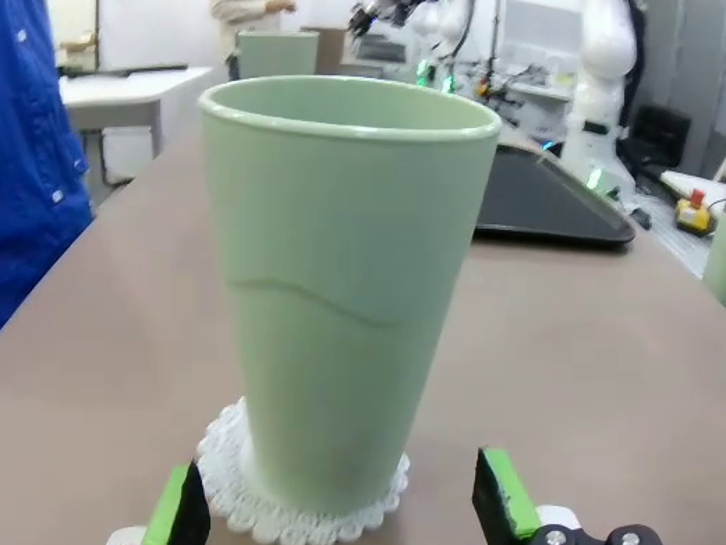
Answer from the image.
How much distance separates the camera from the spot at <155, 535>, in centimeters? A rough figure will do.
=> Roughly 9 cm from the viewpoint.
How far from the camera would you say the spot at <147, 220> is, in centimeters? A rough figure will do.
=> Its depth is about 43 cm.
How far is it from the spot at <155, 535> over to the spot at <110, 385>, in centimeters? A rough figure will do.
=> Straight line: 18 cm.
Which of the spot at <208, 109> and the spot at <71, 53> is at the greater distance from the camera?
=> The spot at <71, 53> is farther.
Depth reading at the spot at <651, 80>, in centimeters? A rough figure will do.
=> Roughly 348 cm from the viewpoint.
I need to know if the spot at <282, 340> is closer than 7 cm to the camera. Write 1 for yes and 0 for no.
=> 0
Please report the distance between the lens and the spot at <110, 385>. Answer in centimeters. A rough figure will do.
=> The depth is 25 cm.
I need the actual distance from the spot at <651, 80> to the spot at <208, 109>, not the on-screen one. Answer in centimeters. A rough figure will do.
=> It's about 441 cm.
